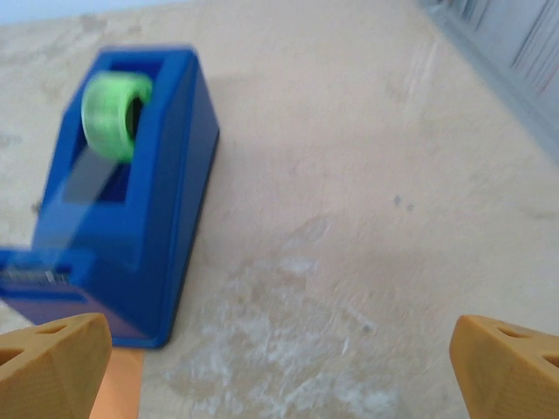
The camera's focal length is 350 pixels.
Prompt: Does the green roll appear on the right-hand side relative to the gripper? Return a boolean.
Response: false

Prompt: how much do we translate the arm in the plane normal to the approach direction to target the bright orange paper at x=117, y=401
Report lengths in centimeters. Leave out the unit. Positive means left and up.
Response: (7.2, -7.3)

Prompt: What is the forward (approach-axis) distance from the jaw tips to the bright orange paper in centimeters? Leave out the unit.
Response: 2.7

Prompt: How far is the green roll beyond where the jaws currently end, along the gripper axis in centimeters? Leave out the unit.
Response: 9.0

